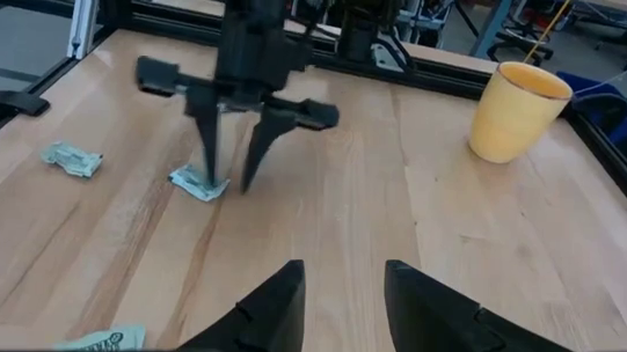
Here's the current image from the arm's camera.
> If I'm looking through this camera, how far away is the cup seen at [527, 94] in cm? Digits only.
40.4
> How long is it, the cup seen at [527, 94] in cm? Digits only.
12.1
> Determine the physical width of the cup seen at [527, 94]. (in cm) Digits only.
8.2
